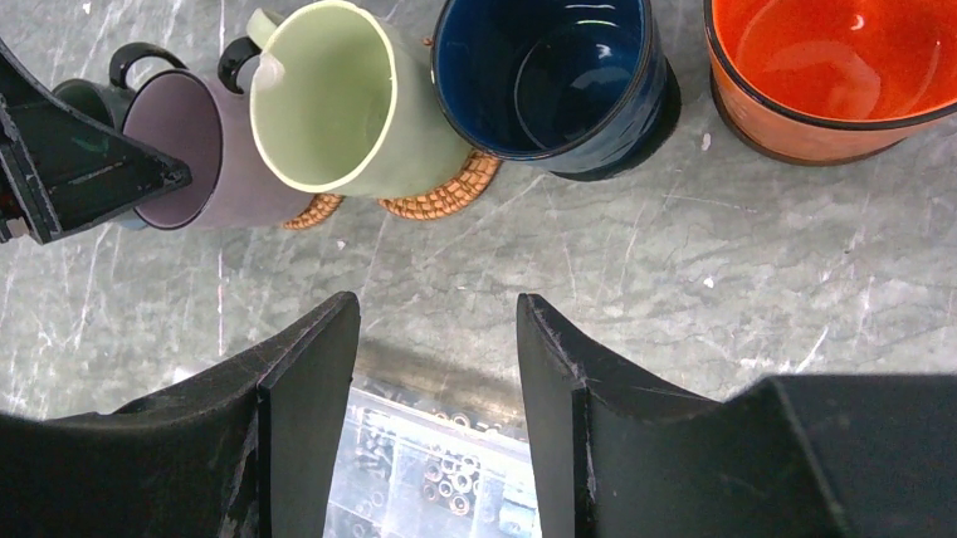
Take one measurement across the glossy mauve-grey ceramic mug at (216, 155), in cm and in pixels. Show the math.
Actual span ≈ 8.0 cm
Opposite edges: (214, 79), (219, 226)
Apparent span = √((219 − 214)² + (226 − 79)²) = 147 px
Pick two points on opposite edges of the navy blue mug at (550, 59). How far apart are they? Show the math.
Actual span ≈ 8.8 cm
Opposite edges: (434, 82), (657, 38)
Apparent span = √((657 − 434)² + (82 − 38)²) = 227 px
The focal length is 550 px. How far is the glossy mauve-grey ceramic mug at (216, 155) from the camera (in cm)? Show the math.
Depth = focal length × actual span / apparent span = 550 × 8.0 / 147 = 29.9 cm
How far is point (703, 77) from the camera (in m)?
0.263
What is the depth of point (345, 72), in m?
0.299
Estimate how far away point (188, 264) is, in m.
0.435
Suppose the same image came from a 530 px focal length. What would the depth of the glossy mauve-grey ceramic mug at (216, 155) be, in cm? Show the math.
Depth = focal length × actual span / apparent span = 530 × 8.0 / 147 = 28.8 cm
